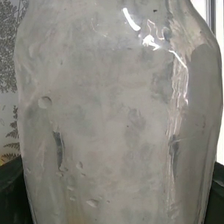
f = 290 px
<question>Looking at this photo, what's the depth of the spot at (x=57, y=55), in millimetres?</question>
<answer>About 75 mm.</answer>
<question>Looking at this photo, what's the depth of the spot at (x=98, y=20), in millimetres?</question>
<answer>About 72 mm.</answer>
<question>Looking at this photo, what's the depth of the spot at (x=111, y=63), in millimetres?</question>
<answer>About 73 mm.</answer>
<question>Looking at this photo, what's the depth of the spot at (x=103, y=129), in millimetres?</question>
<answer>About 76 mm.</answer>
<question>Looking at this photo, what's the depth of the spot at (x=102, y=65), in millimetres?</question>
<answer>About 73 mm.</answer>
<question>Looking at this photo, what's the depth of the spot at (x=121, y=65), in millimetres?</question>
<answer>About 72 mm.</answer>
